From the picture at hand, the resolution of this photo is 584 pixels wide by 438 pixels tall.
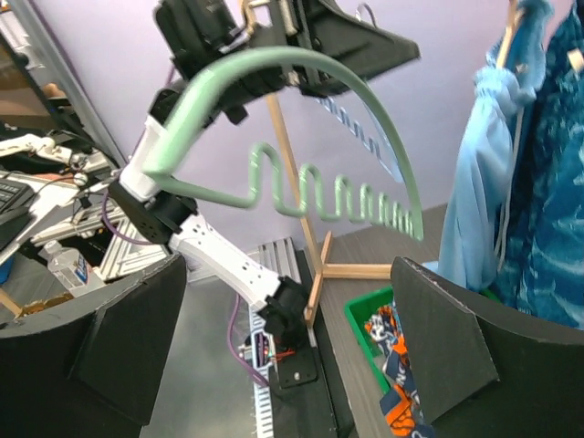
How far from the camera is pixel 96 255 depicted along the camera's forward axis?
1.349m

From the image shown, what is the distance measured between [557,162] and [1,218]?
0.799m

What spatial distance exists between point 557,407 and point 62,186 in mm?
710

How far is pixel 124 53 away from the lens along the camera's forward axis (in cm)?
65.0

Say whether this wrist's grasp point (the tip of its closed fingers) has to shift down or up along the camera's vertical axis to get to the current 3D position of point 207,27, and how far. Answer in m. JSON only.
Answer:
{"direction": "up", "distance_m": 0.196}

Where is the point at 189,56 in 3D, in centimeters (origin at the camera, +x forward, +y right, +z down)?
(35.1, -10.3, -16.1)

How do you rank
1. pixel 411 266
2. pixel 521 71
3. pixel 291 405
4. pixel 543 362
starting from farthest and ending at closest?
1. pixel 291 405
2. pixel 521 71
3. pixel 411 266
4. pixel 543 362

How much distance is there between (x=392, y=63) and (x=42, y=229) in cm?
59.3

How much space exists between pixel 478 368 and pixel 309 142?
2.508 feet

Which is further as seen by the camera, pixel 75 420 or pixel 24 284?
pixel 24 284

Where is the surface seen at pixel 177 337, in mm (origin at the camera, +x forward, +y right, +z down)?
(788, -257, 263)

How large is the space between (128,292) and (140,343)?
0.018m

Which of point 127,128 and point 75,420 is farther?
point 127,128

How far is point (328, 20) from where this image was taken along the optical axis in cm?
30.0

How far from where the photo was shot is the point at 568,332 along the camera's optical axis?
0.230ft

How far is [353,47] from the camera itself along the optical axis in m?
0.295

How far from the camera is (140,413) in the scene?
10.6cm

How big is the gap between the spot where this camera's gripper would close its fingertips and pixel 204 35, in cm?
27.8

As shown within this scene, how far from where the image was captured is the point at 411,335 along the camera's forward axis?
12.5 cm

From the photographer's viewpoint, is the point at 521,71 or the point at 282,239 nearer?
the point at 521,71

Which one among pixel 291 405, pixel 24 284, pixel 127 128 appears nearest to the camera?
pixel 291 405

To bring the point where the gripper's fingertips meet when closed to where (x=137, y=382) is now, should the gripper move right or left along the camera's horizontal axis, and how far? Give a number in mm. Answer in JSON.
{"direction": "left", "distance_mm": 43}

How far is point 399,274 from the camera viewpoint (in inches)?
5.45

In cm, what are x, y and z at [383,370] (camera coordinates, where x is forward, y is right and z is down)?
(50.2, 12.8, 21.4)

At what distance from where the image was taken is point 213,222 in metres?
0.918

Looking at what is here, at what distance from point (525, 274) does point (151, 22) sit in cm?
72.1

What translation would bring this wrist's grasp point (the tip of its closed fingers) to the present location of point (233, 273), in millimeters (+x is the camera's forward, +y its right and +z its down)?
(448, -98, 73)
